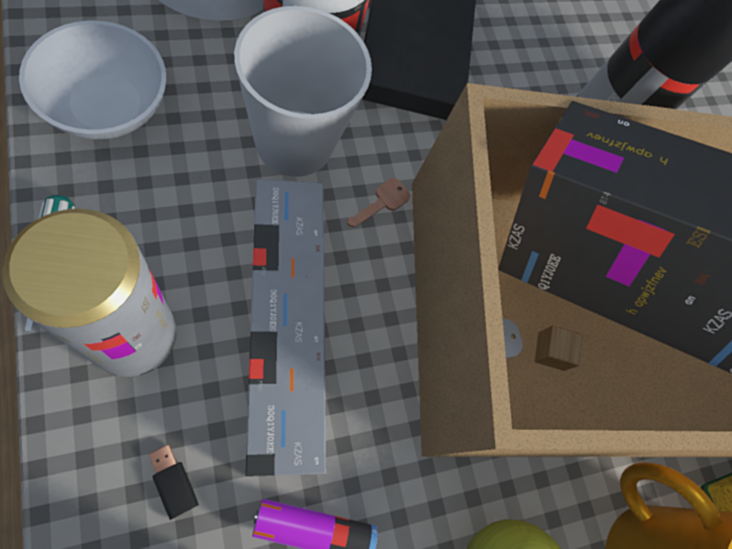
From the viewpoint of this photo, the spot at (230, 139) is 41.4 cm away.
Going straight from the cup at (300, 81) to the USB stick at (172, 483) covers 27.9 cm.
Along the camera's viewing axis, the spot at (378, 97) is 44.2 cm out.
